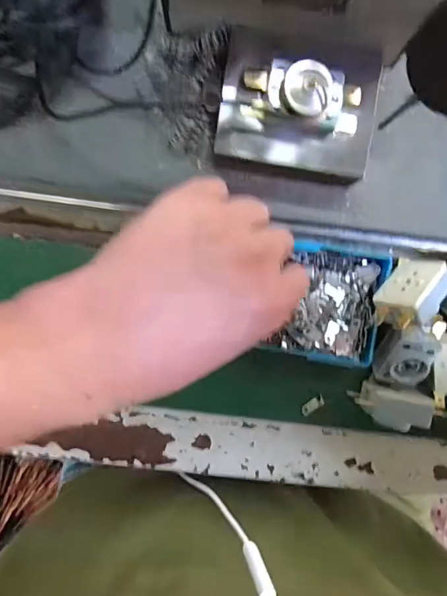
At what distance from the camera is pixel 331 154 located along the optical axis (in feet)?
0.73

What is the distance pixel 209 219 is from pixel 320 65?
3.69 inches

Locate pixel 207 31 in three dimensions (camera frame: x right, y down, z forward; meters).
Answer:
(-0.009, -0.144, 0.227)

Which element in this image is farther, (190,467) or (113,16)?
(190,467)

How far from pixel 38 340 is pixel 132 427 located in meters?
0.14

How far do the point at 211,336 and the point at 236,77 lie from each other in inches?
5.42

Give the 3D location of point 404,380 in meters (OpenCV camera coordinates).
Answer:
(0.114, 0.052, 0.266)

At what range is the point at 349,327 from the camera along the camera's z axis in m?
0.26

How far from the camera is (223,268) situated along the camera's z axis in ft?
0.58

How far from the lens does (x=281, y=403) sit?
0.934 ft

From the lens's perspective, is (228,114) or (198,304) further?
(228,114)

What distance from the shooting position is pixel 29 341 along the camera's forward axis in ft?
0.50

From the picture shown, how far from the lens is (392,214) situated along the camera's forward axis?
0.822 ft

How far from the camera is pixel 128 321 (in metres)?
0.16

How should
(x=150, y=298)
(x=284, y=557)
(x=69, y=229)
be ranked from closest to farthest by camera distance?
(x=150, y=298) < (x=284, y=557) < (x=69, y=229)

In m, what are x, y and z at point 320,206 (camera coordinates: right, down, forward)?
(0.056, -0.054, 0.246)

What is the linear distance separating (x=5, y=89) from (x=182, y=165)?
0.10m

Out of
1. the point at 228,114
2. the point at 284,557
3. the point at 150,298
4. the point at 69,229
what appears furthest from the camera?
the point at 69,229

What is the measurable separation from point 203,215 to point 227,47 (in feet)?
0.34

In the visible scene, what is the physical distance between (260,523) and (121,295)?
192mm

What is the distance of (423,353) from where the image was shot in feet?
0.83

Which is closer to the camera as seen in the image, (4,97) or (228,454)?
(4,97)

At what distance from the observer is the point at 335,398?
28.4 cm
